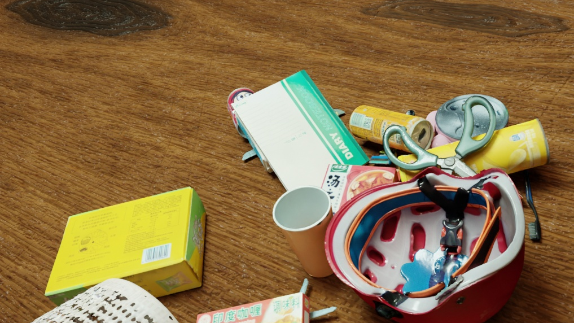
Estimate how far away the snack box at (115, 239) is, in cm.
79.9
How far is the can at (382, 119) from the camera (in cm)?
85.7
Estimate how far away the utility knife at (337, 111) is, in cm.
97.5
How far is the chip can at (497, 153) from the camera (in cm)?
77.5
